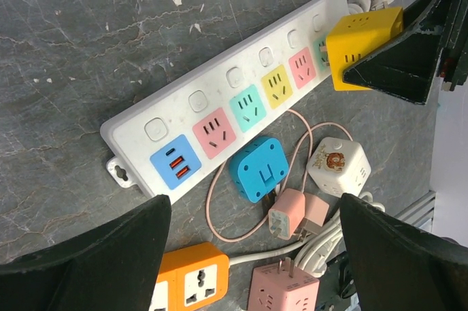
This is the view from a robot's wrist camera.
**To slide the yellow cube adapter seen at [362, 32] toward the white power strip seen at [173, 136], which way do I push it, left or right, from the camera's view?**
left

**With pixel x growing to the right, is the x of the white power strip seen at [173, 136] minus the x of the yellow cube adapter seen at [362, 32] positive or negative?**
negative

